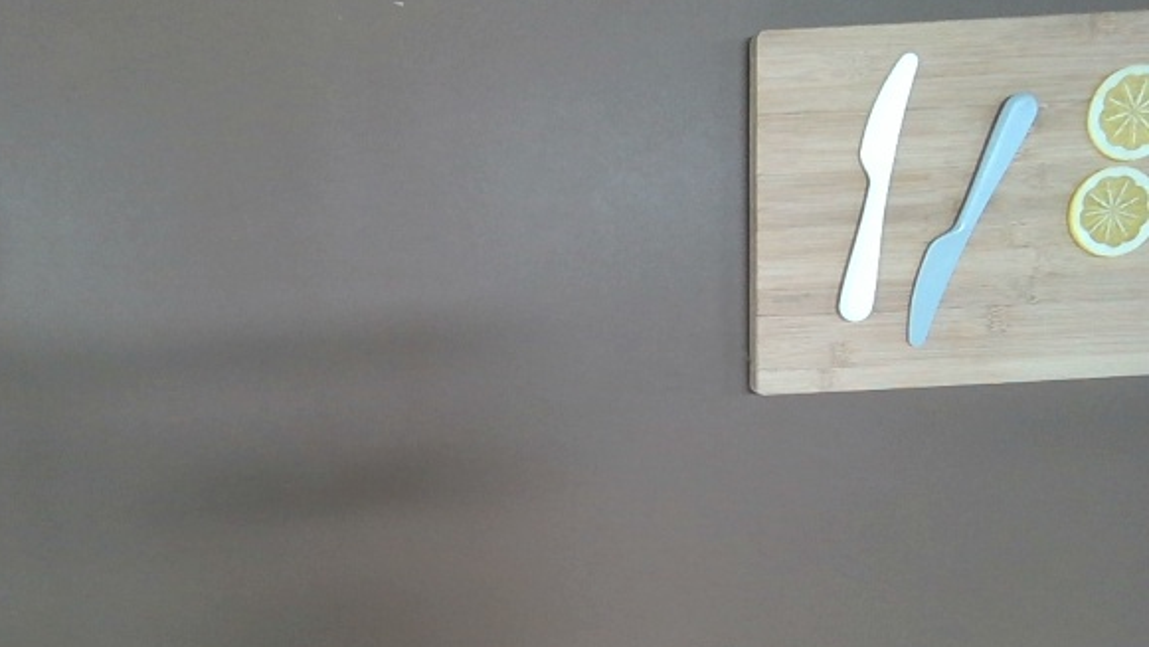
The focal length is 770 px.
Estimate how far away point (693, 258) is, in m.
0.52
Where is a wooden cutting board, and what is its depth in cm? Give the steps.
Location: (1037, 309)
Opposite edges: (942, 22), (958, 382)
Span in the image = √((958 - 942)² + (382 - 22)²) = 360 px
True span ≈ 23.6 cm
Depth = focal length · true span / span in the image = 770 · 23.6 / 360 = 50.5 cm
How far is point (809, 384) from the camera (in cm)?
52.6
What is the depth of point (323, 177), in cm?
51.0
